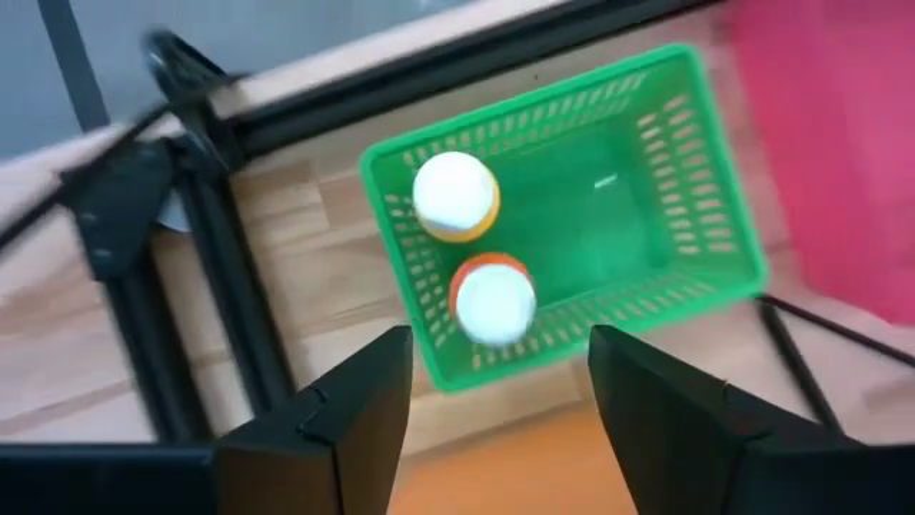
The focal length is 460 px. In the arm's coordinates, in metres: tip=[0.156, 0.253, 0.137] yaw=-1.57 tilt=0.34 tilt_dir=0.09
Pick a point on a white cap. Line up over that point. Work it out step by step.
White cap: at (496, 298)
Spot straight below the gripper: (497, 318)
Offset right in the picture ~ 0.000 m
Offset up in the picture ~ 0.006 m
Picture right, in the arm's axes = (cos(yaw), sin(yaw)) = (cos(-1.57), sin(-1.57)) = (0.001, -1.000)
Picture up, in the arm's axes = (-sin(yaw), cos(yaw)) = (1.000, 0.001)
Move = offset right * picture right + offset up * picture up = 0.000 * (0.001, -1.000) + 0.006 * (1.000, 0.001) = (0.006, 0.000) m
Goal = tip + move = (0.156, 0.253) + (0.006, 0.000) = (0.162, 0.253) m
Distance to move = sqrt(0.006**2 + 0.000**2) = 0.006 m
Lined up already (within 0.02 m)? 0.006 < 0.02, so yes
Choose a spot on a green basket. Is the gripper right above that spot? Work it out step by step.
Green basket: at (624, 226)
Spot straight below the gripper: (497, 318)
Offset right in the picture ~ 0.073 m
Offset up in the picture ~ 0.037 m
Picture right, in the arm's axes = (cos(yaw), sin(yaw)) = (cos(-1.57), sin(-1.57)) = (0.001, -1.000)
Picture up, in the arm's axes = (-sin(yaw), cos(yaw)) = (1.000, 0.001)
Move = offset right * picture right + offset up * picture up = 0.073 * (0.001, -1.000) + 0.037 * (1.000, 0.001) = (0.037, -0.073) m
Goal = tip + move = (0.156, 0.253) + (0.037, -0.073) = (0.193, 0.180) m
Distance to move = sqrt(0.037**2 + (-0.073)**2) = 0.082 m
Lined up (within 0.02 m)? 0.082 >= 0.02, so no
